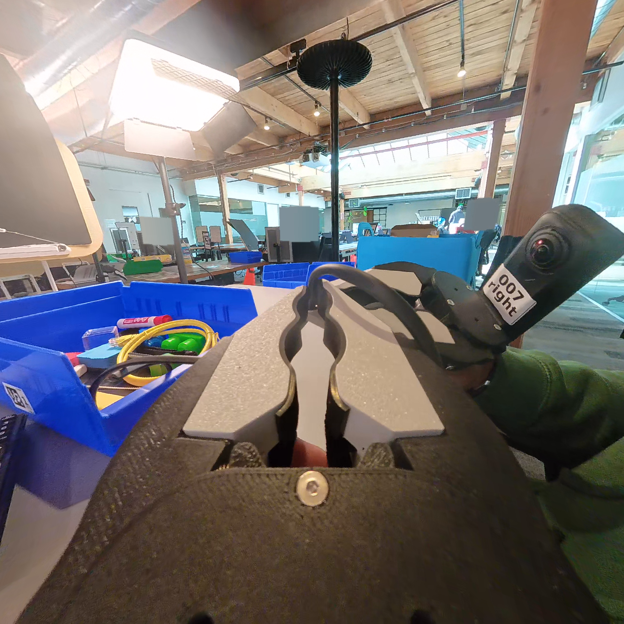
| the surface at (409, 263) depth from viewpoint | 0.22 m |
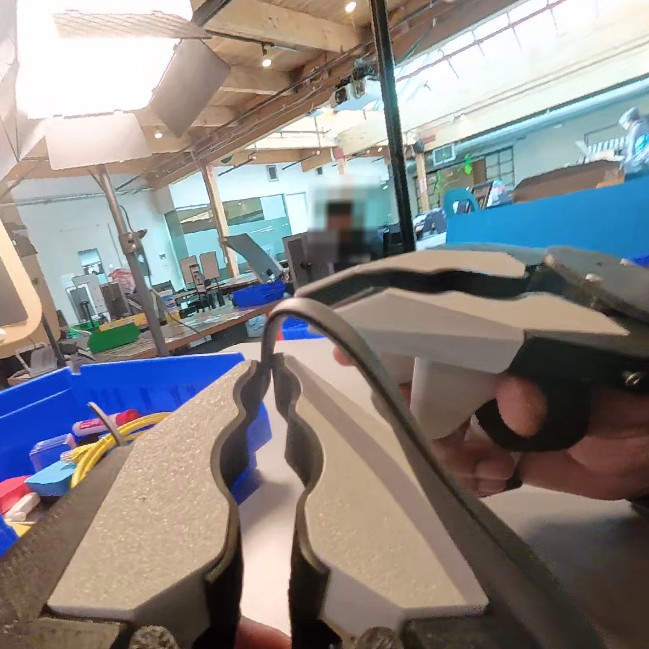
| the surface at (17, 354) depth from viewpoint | 2.00 m |
